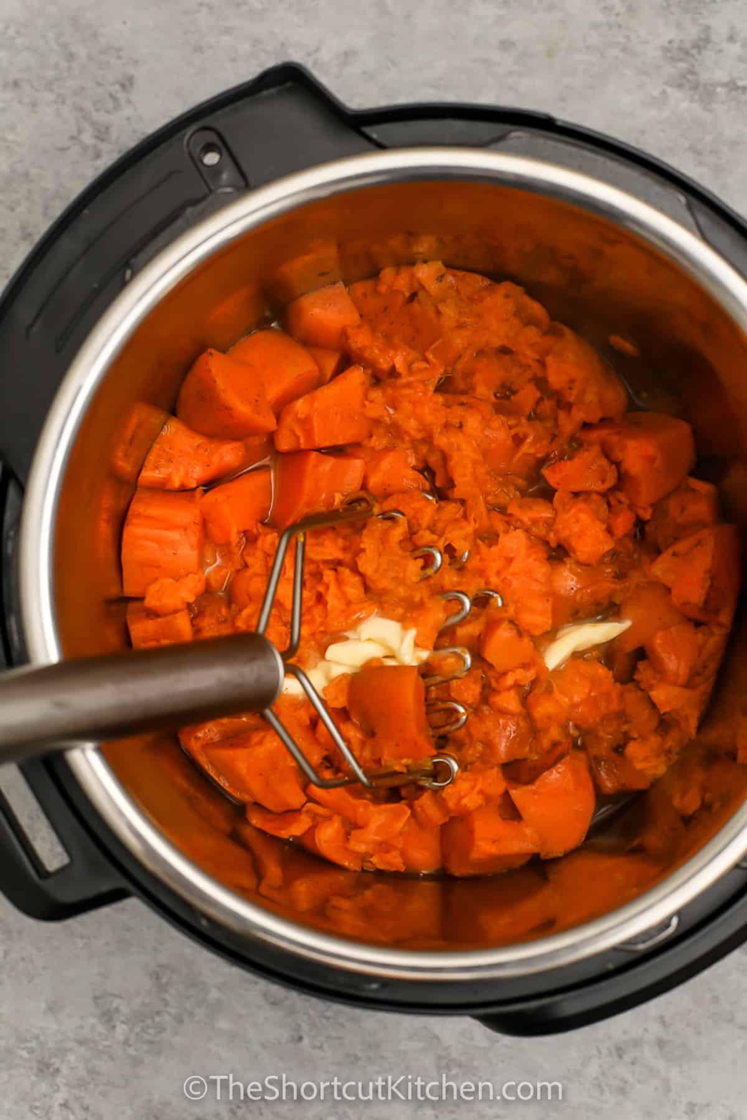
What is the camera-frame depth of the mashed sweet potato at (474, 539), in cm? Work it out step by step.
Edge pixels: (121, 566), (738, 566)
Physical size parallel to the image plane ≈ 21.1 cm
Size in the image = 738 - 121 = 617 px
Focal length ≈ 2170 px
Depth = focal length * physical size / size in the image = 2170 * 21.1 / 617 = 74.2 cm
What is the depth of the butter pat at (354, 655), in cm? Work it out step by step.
Edge pixels: (283, 692), (426, 649)
Physical size parallel to the image plane ≈ 5.1 cm
Size in the image = sqrt((426 - 283)^2 + (692 - 649)^2) = 149 px
Depth = focal length * physical size / size in the image = 2170 * 5.1 / 149 = 74.3 cm
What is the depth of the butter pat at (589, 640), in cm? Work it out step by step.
Edge pixels: (543, 664), (629, 619)
Physical size parallel to the image plane ≈ 3.3 cm
Size in the image = sqrt((629 - 543)^2 + (664 - 619)^2) = 97 px
Depth = focal length * physical size / size in the image = 2170 * 3.3 / 97 = 73.8 cm
